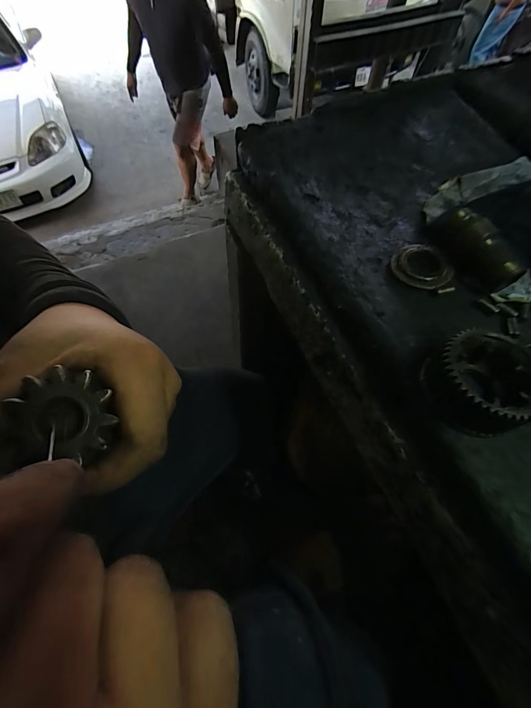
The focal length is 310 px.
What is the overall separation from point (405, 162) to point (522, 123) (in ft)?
0.508

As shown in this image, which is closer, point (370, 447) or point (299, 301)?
point (370, 447)

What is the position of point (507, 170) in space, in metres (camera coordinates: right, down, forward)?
(0.229, -0.173, 0.317)

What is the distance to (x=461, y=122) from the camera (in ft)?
1.216

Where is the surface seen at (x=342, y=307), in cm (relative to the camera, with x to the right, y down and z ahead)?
(6.2, -3.7, 26.0)

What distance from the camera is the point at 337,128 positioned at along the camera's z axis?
36.8 cm

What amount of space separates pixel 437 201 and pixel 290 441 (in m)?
0.566

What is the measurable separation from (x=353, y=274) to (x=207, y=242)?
1.298 meters

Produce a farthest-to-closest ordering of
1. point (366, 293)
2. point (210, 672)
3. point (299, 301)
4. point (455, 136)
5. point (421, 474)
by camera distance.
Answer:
point (455, 136) → point (299, 301) → point (366, 293) → point (421, 474) → point (210, 672)

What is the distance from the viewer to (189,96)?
2.121 metres

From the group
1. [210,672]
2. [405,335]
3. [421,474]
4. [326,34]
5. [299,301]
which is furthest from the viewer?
[326,34]

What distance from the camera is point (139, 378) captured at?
0.123 meters

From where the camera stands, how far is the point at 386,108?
381 mm

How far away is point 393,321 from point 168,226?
1.928 m

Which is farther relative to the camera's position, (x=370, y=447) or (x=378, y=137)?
(x=378, y=137)

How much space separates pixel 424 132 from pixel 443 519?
388 millimetres

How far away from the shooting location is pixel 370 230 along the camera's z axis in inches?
11.86

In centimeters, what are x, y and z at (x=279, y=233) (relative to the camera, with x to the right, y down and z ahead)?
(1.3, -11.8, 31.9)

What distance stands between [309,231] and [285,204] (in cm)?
4.3

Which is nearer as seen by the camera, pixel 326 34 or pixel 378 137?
pixel 378 137

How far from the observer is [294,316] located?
12.35 inches

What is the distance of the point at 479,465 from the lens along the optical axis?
0.189 meters

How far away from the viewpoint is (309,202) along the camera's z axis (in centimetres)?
31.5
